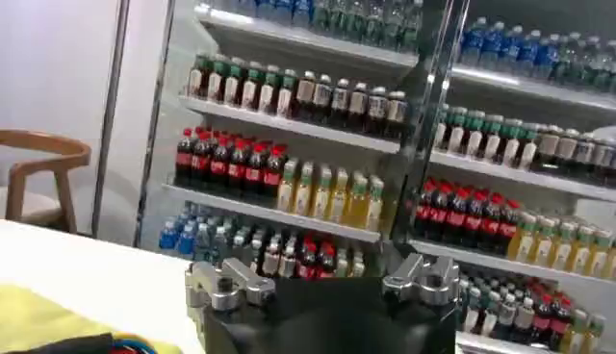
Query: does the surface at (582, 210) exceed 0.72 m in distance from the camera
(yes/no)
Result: yes
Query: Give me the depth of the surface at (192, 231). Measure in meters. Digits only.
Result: 1.31
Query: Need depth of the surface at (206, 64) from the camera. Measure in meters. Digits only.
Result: 1.24
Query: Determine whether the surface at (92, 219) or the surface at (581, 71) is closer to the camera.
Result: surface at (581, 71)
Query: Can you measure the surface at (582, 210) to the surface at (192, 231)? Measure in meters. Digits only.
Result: 1.83
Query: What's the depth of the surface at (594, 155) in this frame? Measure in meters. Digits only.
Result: 1.22
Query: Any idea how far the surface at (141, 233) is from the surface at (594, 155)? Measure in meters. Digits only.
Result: 1.78
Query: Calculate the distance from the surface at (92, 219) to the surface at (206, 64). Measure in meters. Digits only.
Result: 1.30
